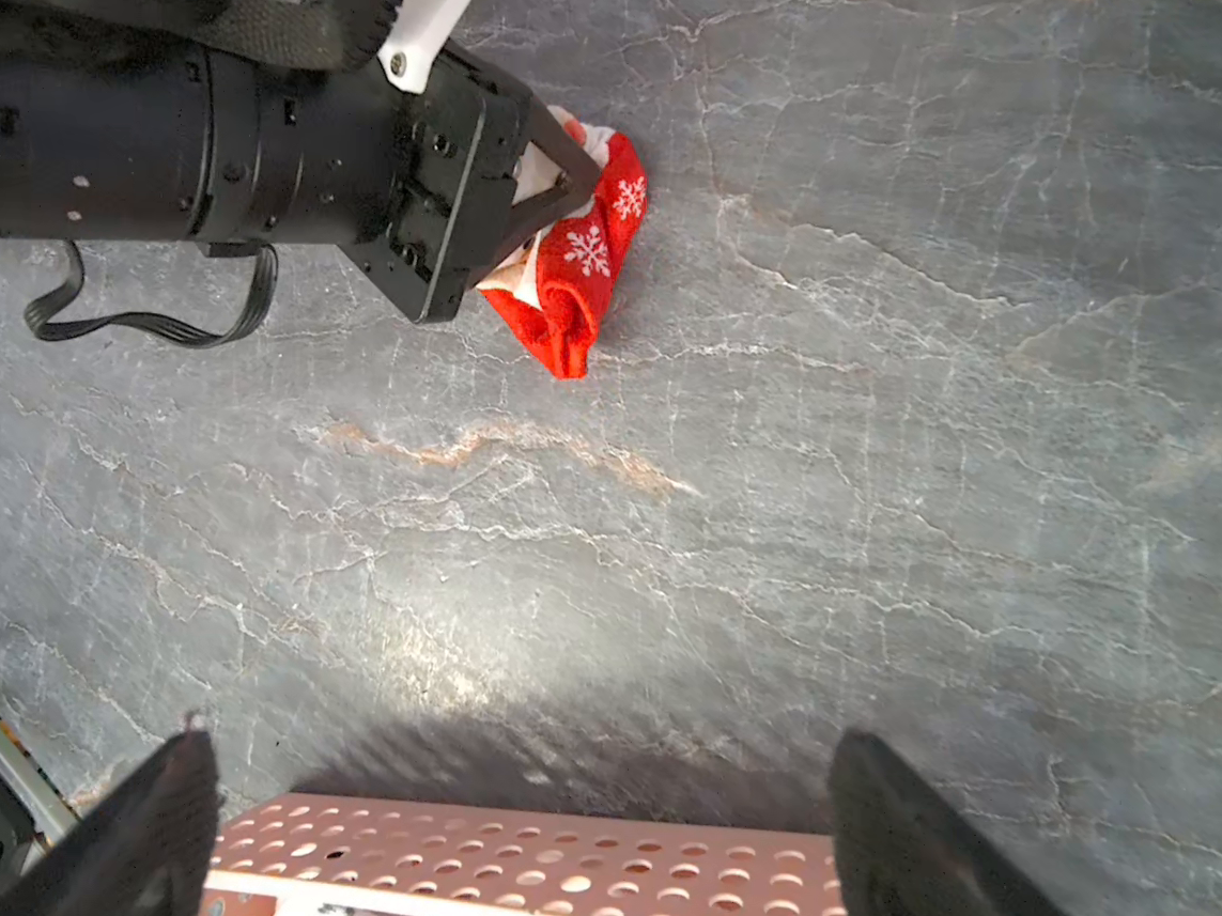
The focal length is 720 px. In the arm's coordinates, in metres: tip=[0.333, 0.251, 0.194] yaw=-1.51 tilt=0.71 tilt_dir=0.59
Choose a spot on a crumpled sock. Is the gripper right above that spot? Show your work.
Crumpled sock: at (575, 272)
Spot straight below the gripper: (717, 590)
Gap right in the picture ≈ -0.038 m
Gap up in the picture ≈ 0.102 m
Picture right, in the arm's axes = (cos(yaw), sin(yaw)) = (cos(-1.51), sin(-1.51)) = (0.061, -0.998)
Picture up, in the arm's axes = (-sin(yaw), cos(yaw)) = (0.998, 0.061)
Move = gap right × picture right + gap up × picture up = -0.038 × (0.061, -0.998) + 0.102 × (0.998, 0.061) = (0.099, 0.044) m
Target = tip + move = (0.333, 0.251) + (0.099, 0.044) = (0.432, 0.295) m
Length of the move = √(0.099² + 0.044²) = 0.108 m
Lined up (within 0.02 m)? 0.108 ≥ 0.02, so no
